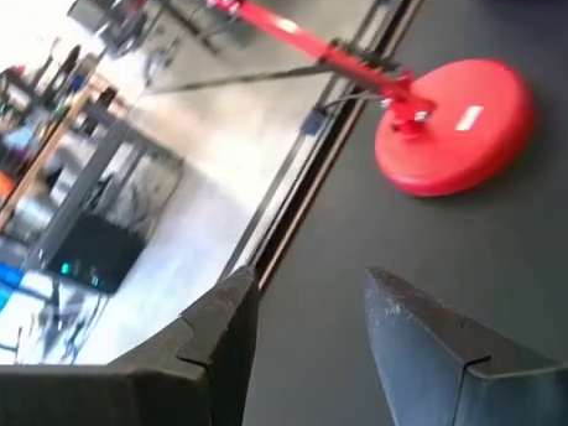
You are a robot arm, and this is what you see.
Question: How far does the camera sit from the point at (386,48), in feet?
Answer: 1.8 feet

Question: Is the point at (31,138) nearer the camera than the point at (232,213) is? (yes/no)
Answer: no

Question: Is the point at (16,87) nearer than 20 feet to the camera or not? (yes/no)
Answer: yes

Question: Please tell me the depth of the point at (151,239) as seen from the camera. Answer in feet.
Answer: 9.6 feet

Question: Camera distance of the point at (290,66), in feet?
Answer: 8.9 feet

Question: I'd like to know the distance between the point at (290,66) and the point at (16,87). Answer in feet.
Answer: 6.7 feet

